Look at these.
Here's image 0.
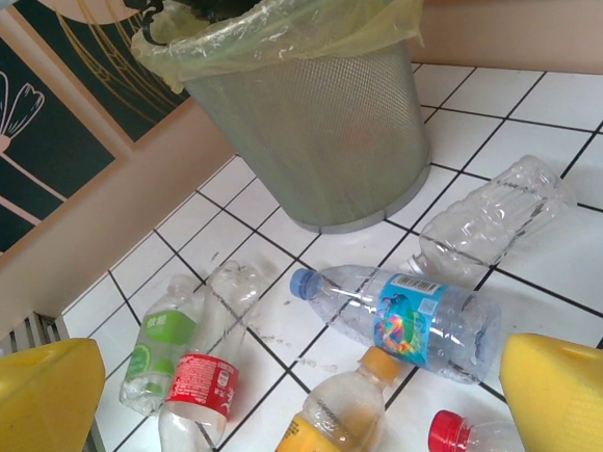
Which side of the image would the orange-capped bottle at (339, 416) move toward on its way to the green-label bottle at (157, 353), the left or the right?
left

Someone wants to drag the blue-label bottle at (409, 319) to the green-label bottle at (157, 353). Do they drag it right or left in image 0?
left

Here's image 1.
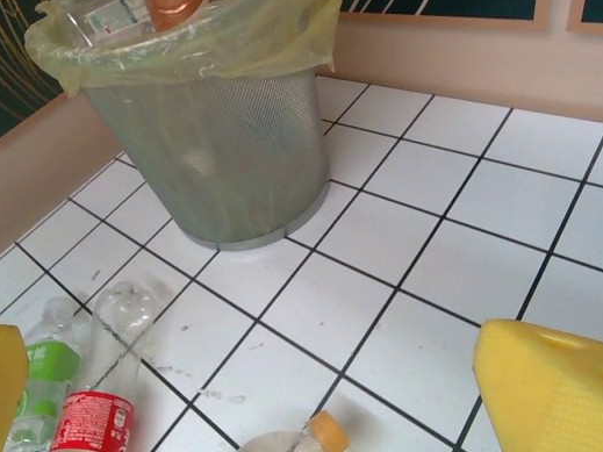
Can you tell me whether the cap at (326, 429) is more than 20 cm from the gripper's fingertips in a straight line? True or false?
true

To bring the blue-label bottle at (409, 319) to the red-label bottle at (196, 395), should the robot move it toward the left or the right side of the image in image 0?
left

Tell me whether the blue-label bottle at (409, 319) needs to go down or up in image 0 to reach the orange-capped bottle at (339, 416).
down

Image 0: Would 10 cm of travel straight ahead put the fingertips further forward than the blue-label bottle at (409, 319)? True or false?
false

